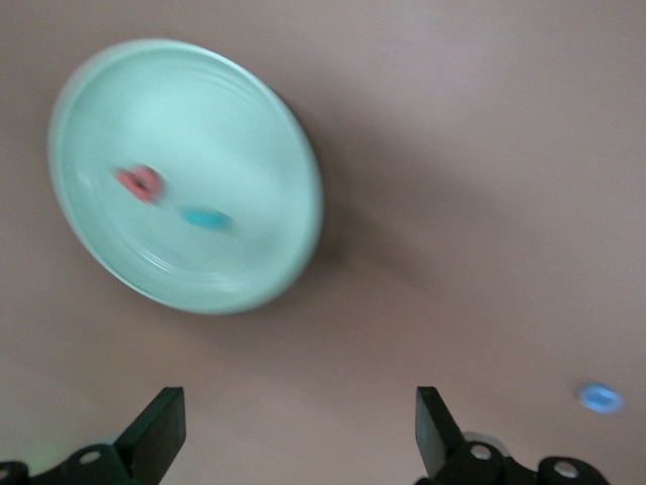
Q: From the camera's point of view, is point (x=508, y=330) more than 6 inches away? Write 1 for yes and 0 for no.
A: 1
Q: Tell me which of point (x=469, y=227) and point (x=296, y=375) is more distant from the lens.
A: Point (x=296, y=375) is the farther one.
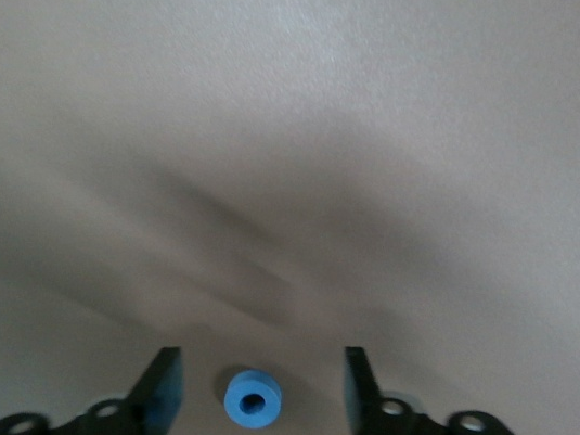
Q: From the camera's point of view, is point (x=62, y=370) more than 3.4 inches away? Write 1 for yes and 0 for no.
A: 1
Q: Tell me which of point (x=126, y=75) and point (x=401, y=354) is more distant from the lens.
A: Point (x=401, y=354) is the farther one.
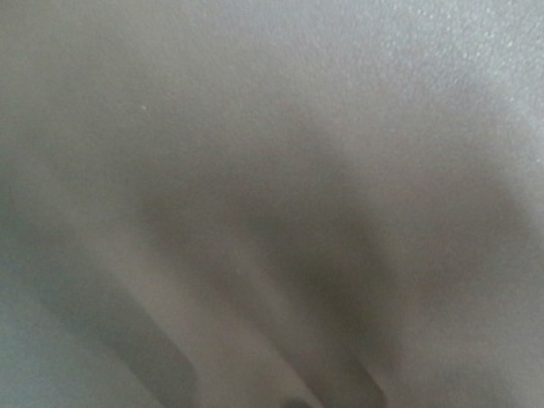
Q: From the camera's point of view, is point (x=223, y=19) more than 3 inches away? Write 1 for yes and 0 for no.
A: 1
